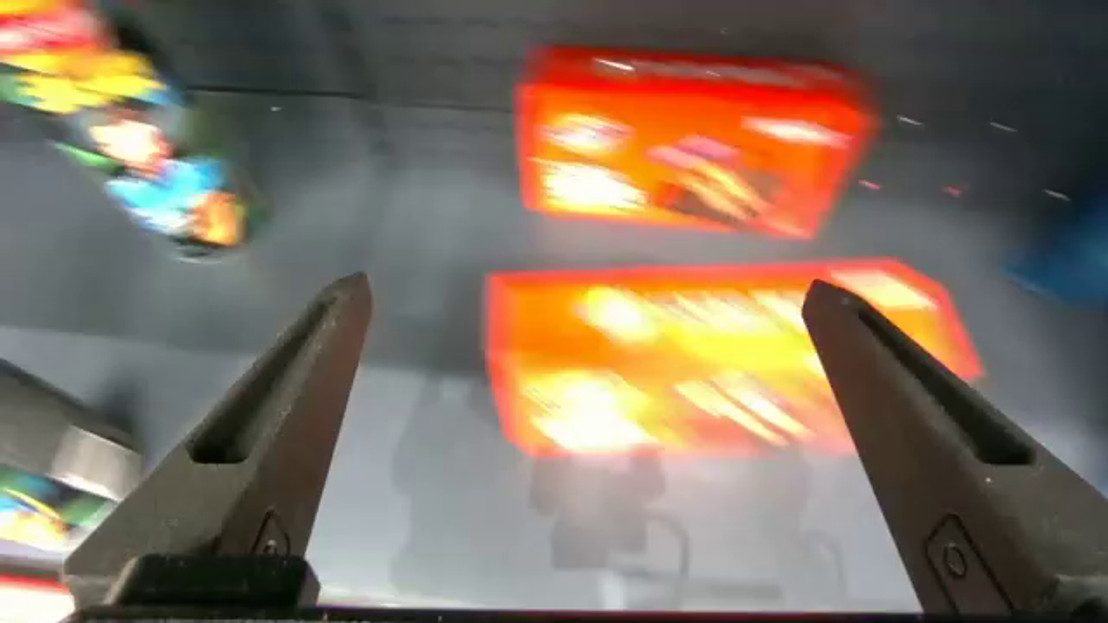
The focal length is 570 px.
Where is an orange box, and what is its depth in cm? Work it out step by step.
Location: (676, 139)
Endpoints: (687, 223), (699, 56)
Size in pixels = √((699 − 687)² + (223 − 56)²) = 167 px
True size ≈ 11.2 cm
Distance from the camera = focal length × true size / size in pixels = 570 × 11.2 / 167 = 38.2 cm
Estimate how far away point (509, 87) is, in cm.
36.4
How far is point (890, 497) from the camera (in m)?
0.093
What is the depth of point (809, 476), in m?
0.314
